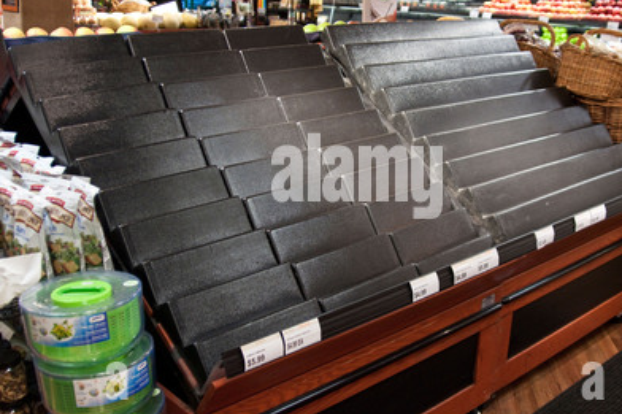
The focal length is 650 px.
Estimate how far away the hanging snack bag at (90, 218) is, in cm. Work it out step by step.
Edge pixels: (81, 176), (98, 268)
Real size ≈ 23.6 cm
Size in pixels = √((98 - 81)² + (268 - 176)²) = 94 px
Depth = focal length · real size / size in pixels = 650 · 23.6 / 94 = 163.2 cm
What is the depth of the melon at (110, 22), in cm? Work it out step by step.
Edge pixels: (97, 21), (121, 21)
Real size ≈ 14.1 cm
Size in pixels = 121 - 97 = 24 px
Depth = focal length · real size / size in pixels = 650 · 14.1 / 24 = 381.9 cm
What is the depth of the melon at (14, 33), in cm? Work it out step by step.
Edge pixels: (3, 32), (24, 32)
Real size ≈ 9.3 cm
Size in pixels = 24 - 3 = 21 px
Depth = focal length · real size / size in pixels = 650 · 9.3 / 21 = 287.9 cm
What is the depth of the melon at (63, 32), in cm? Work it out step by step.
Edge pixels: (49, 33), (74, 33)
Real size ≈ 11.1 cm
Size in pixels = 74 - 49 = 25 px
Depth = focal length · real size / size in pixels = 650 · 11.1 / 25 = 288.6 cm
